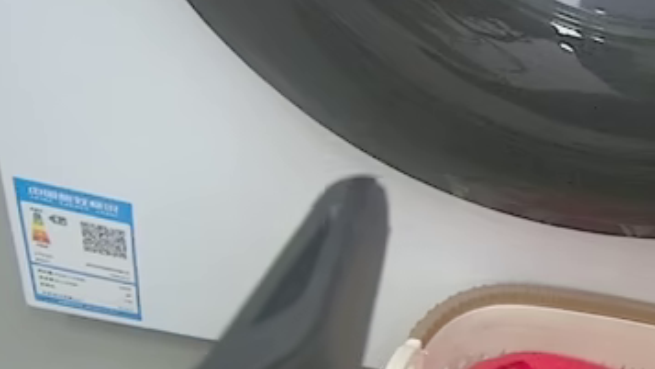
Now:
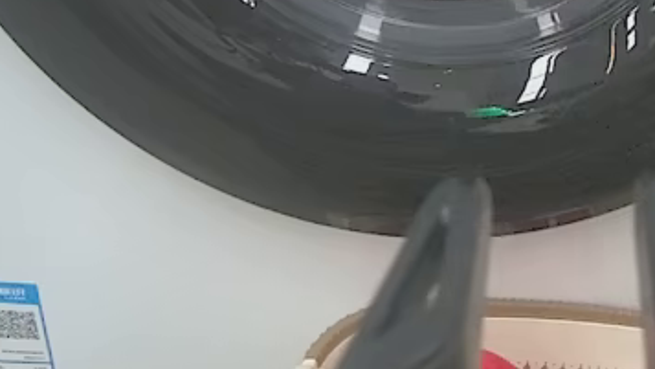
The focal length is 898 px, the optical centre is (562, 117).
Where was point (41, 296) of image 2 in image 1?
[134, 216]
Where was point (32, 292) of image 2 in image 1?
[125, 211]
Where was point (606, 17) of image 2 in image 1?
out of view
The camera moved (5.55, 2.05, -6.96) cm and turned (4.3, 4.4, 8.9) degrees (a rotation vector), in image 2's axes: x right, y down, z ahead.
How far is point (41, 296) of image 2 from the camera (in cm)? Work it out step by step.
Match in image 1: (134, 216)
Lens distortion: too large to triangulate
Estimated depth ≈ 53.1 cm
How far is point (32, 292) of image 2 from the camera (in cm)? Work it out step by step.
Match in image 1: (125, 211)
Lens distortion: too large to triangulate
Estimated depth ≈ 52.8 cm
